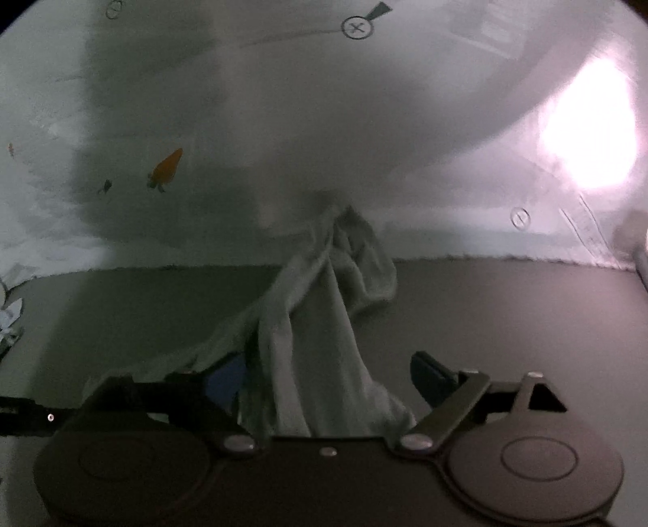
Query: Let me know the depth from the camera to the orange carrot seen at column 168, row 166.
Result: ~27.9 centimeters
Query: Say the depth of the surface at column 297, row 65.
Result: ~21.1 centimeters
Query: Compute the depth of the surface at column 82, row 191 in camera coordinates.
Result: ~29.7 centimeters
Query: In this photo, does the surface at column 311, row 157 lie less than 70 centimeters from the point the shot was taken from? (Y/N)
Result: Y
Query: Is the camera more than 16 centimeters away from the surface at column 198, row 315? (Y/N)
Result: Y
